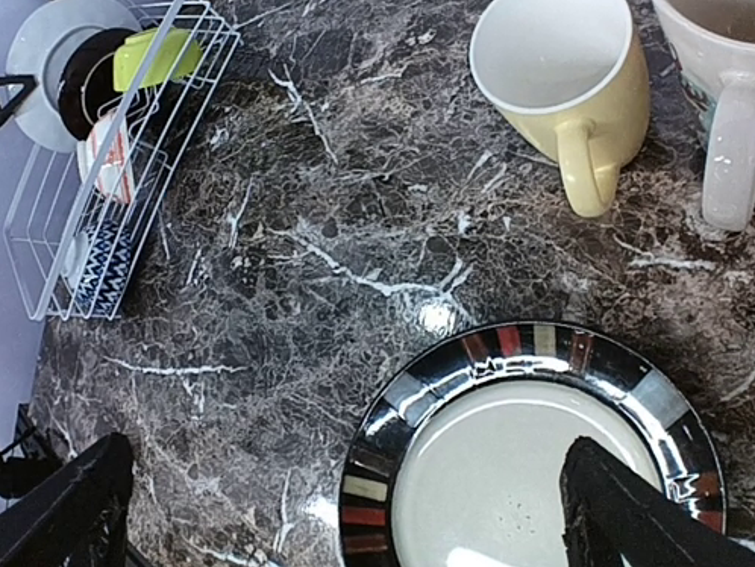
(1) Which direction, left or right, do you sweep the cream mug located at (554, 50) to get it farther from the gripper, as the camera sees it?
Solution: Right
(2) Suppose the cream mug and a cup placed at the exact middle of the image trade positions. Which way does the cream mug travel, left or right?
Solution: Left
